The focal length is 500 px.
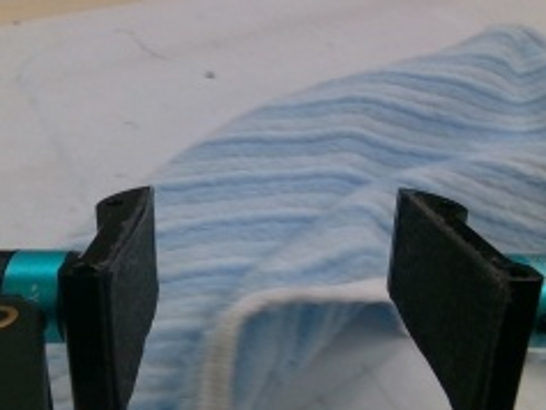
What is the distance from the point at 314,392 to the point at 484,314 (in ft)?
0.323

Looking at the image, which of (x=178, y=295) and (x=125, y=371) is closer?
(x=125, y=371)

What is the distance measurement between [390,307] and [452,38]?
224 mm

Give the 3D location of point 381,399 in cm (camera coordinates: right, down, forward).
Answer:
(3.4, 6.2, 16.3)

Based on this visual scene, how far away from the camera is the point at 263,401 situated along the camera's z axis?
15.2 centimetres

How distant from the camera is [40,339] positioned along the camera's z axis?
61 millimetres

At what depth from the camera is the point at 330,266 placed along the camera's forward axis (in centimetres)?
16.3

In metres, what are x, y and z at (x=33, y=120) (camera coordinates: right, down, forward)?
(-0.113, -0.040, 0.226)

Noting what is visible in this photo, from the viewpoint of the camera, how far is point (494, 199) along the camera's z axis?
194 mm

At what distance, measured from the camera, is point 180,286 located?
16.2 centimetres

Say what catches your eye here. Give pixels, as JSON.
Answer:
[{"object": "white hem", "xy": [249, 309]}]

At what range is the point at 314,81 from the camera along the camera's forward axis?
282mm

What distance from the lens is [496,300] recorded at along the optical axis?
0.073 metres

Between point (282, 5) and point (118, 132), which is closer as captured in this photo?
point (118, 132)

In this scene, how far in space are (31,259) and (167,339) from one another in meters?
0.080

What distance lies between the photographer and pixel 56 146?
21.8 centimetres

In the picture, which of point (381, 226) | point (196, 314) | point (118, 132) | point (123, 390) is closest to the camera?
point (123, 390)

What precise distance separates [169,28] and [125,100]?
3.01 inches
